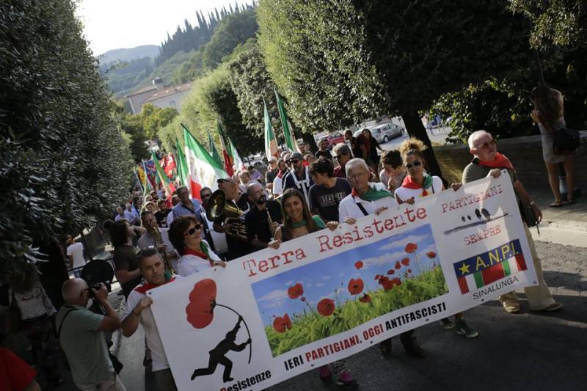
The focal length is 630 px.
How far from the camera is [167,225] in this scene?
11664mm

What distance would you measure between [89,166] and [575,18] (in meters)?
10.5

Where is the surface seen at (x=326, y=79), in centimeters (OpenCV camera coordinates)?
(78, -277, 1511)

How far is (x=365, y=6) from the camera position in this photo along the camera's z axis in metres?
12.1

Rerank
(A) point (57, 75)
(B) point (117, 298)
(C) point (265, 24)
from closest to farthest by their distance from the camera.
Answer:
1. (A) point (57, 75)
2. (B) point (117, 298)
3. (C) point (265, 24)

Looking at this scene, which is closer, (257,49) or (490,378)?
(490,378)

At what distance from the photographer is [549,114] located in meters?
9.32

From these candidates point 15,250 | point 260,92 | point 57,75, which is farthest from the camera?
point 260,92

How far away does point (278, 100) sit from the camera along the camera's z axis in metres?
16.6

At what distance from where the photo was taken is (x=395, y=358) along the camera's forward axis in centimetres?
584

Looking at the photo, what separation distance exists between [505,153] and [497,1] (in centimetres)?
277

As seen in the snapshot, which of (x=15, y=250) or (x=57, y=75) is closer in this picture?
(x=15, y=250)

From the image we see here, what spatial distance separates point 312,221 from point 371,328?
1075 mm

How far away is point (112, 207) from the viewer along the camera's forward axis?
14.9 meters

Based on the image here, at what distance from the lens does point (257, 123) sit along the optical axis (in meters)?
38.1

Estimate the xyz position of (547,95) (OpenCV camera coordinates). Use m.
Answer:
(3.69, -1.45, 9.20)

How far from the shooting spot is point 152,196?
21.6 meters

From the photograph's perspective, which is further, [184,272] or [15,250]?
[184,272]

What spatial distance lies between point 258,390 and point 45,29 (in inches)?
456

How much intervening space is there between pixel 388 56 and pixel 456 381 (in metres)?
8.07

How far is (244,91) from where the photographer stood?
37938 millimetres

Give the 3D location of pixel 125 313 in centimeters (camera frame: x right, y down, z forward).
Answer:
(-133, 94, 502)

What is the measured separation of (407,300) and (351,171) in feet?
4.08
